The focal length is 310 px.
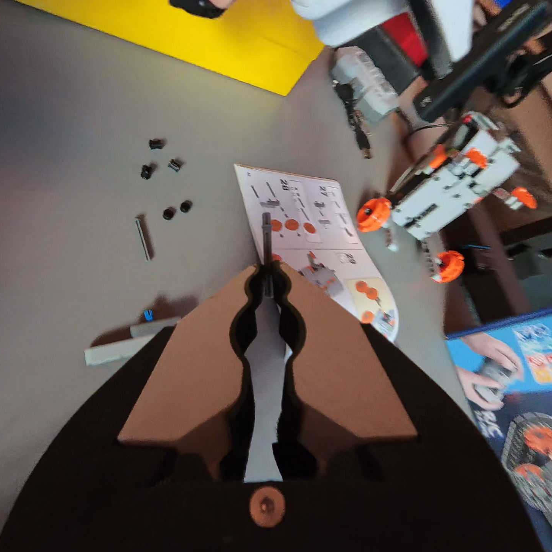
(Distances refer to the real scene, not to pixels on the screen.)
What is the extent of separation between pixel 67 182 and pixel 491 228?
59.0 centimetres

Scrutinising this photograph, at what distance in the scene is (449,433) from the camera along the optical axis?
64mm

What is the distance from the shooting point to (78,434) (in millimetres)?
63

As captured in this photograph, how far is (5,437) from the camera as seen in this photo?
13.8 centimetres

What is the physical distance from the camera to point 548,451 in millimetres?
254

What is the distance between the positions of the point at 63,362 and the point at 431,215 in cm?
36.1

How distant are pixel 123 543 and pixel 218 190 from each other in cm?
24.9

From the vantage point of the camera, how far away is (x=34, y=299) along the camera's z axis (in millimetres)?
167

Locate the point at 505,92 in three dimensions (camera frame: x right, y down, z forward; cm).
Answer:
(170.7, -135.1, 239.7)

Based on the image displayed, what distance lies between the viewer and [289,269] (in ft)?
0.411

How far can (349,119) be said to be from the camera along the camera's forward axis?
0.421 m

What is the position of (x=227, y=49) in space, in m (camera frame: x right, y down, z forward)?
(-0.046, -0.211, 0.301)

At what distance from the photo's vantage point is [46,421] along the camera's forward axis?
14.7 centimetres

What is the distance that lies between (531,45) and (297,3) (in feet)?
8.430

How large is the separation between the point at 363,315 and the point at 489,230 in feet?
1.270

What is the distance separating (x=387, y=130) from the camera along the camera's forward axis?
0.469m

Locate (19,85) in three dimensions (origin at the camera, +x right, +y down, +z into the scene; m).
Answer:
(-0.175, -0.128, 0.214)
